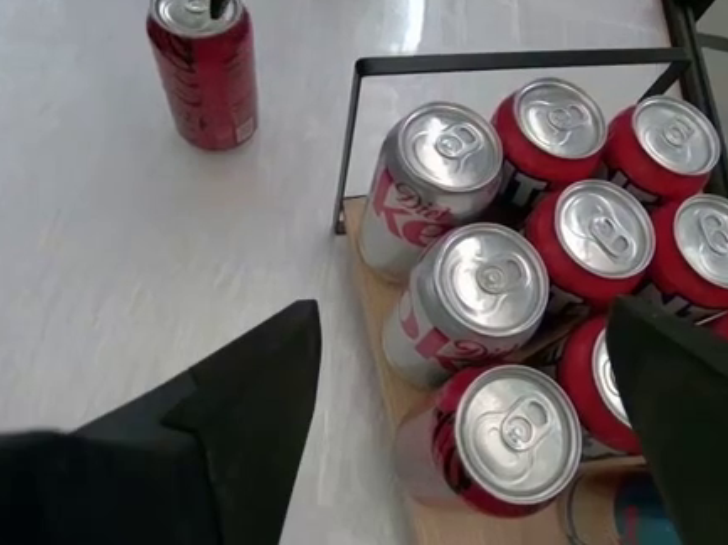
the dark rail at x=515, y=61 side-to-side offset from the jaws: 4.4 cm to the right
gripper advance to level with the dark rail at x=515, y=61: 21.4 cm
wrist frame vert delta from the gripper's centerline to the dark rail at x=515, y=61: 4.4 cm up
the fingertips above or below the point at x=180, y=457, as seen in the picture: above
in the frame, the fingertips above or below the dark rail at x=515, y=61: below
